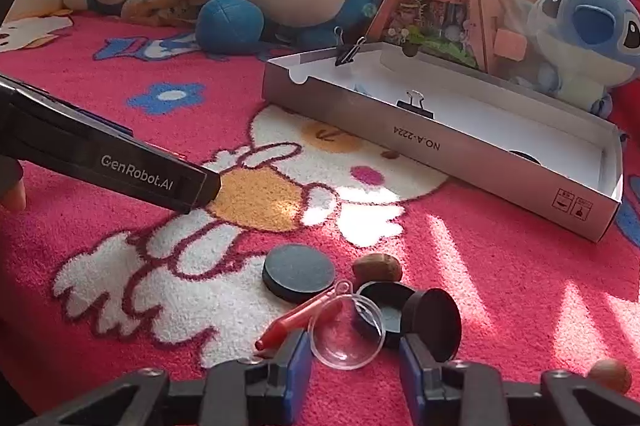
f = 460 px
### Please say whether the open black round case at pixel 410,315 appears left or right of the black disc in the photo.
right

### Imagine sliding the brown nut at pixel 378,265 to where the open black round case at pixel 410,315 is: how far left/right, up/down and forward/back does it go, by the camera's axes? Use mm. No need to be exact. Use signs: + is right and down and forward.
(11, 17, -36)

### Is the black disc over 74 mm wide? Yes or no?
No.

